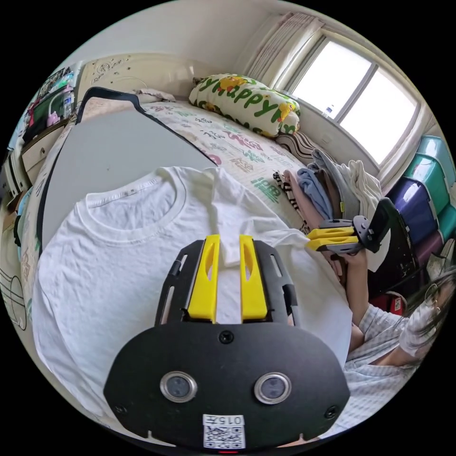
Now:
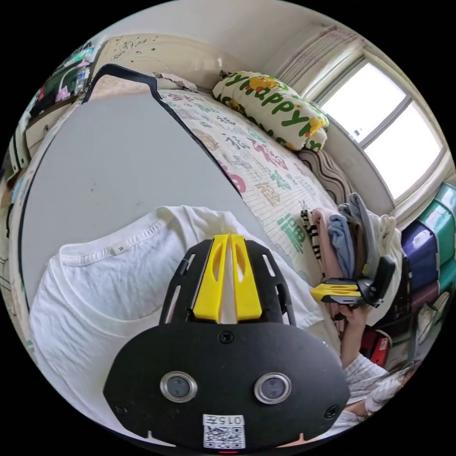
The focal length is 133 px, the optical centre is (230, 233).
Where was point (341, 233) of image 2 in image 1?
[309, 182]
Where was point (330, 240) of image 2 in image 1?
[303, 191]
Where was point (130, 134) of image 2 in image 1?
[128, 137]
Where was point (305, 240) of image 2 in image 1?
[280, 195]
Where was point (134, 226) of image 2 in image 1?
[141, 180]
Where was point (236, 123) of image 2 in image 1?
[213, 121]
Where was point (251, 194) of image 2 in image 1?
[226, 165]
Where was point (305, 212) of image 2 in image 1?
[276, 174]
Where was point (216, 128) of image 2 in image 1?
[195, 127]
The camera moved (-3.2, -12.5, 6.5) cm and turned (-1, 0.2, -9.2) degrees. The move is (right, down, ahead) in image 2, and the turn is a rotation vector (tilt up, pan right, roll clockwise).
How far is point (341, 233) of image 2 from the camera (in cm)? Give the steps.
Same point in image 1: (309, 182)
Lens distortion: too large to triangulate
Depth by eye ≈ 28.5 cm
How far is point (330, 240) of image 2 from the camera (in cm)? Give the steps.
Same point in image 1: (303, 191)
Lens distortion: too large to triangulate
Depth by eye ≈ 31.5 cm
